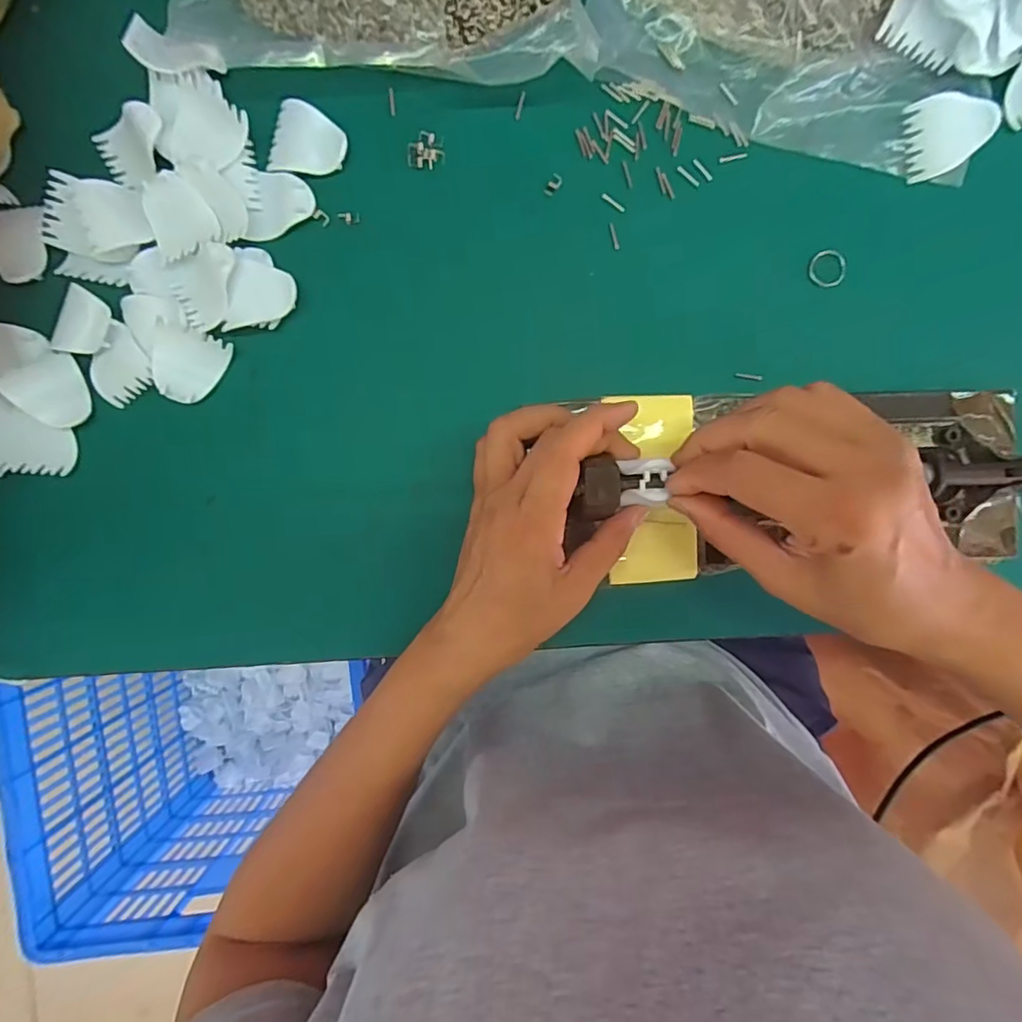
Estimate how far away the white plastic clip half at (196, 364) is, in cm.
32.0
